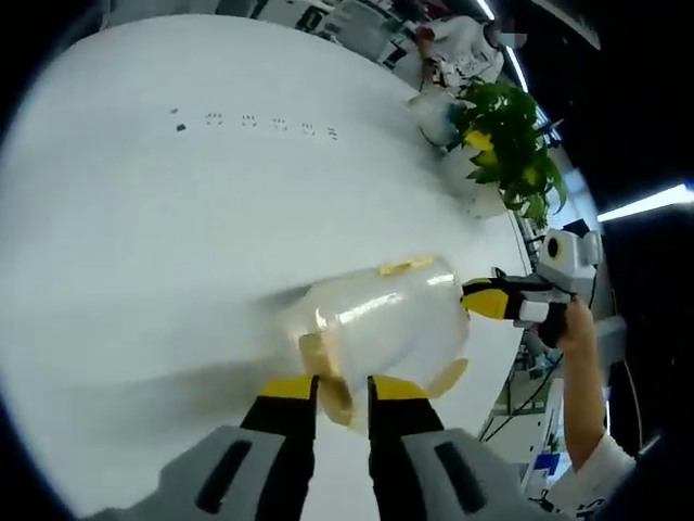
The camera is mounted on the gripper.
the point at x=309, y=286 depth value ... 206 millimetres.
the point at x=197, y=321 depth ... 142 millimetres.
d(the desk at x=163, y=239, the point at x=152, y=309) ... 56 millimetres.
